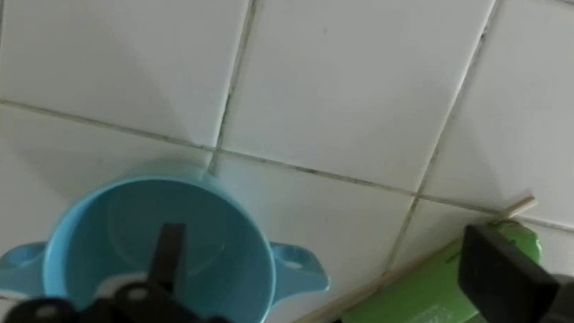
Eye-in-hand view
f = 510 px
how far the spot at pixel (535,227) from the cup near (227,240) 0.170 m
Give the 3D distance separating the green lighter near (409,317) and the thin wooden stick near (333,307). 0.042 m
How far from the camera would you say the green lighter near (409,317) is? 0.283 m
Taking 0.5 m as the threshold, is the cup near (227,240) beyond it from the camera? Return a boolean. False
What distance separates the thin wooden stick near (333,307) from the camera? 0.298 m
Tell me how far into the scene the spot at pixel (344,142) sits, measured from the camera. 0.266 m
